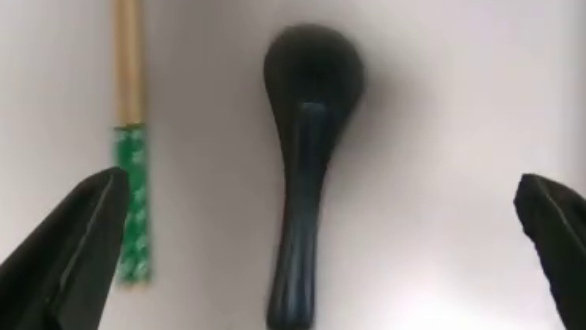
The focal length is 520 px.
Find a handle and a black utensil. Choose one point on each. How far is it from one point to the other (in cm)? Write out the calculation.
Handle: pixel (293, 296), depth: about 23.6 cm
Black utensil: pixel (313, 68), depth: about 22.8 cm
Gap in the image plane: about 10.2 cm
Depth gap = 23.6 - 22.8 = 0.8 cm
Total distance = sqrt(gap in the image plane^2 + depth gap^2) = sqrt(10.2^2 + 0.8^2) = 10.2 cm
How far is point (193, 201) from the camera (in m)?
0.254
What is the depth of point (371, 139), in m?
0.253
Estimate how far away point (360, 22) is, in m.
0.252
